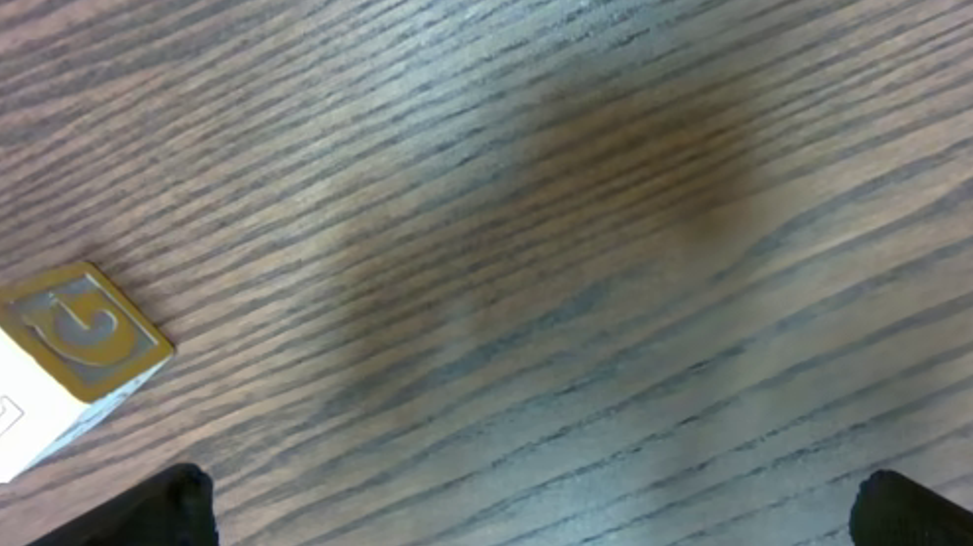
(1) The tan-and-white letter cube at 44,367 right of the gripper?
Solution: No.
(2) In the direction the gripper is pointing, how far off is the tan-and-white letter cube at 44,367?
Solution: 31 millimeters from the fingertips.
